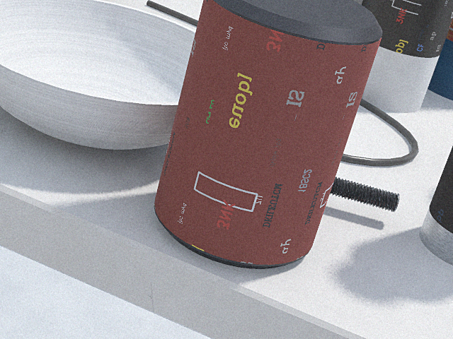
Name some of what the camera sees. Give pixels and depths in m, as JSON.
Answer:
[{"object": "bowl", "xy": [93, 64], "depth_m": 0.537}]

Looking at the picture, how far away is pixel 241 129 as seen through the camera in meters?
0.370

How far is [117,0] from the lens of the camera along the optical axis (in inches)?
27.54

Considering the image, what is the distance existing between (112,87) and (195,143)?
0.160 meters

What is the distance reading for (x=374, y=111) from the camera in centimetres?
61.3

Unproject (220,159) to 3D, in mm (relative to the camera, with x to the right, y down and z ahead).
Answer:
(-2, -4, 378)

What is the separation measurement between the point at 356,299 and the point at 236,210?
6.6cm

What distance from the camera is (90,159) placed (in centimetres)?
45.6

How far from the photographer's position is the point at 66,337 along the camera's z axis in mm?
1591

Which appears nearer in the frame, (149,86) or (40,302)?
(149,86)

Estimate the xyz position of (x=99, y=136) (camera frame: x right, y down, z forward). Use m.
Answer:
(-0.058, -0.015, 0.435)

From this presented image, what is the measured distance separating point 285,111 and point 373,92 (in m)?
0.271

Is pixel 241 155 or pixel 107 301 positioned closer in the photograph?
pixel 241 155

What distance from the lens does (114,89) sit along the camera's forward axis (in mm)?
531

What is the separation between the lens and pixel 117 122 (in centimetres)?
42.5

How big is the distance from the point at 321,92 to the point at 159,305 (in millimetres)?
116

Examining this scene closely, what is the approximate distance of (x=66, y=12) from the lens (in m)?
0.535

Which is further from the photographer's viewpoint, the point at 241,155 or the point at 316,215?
the point at 316,215
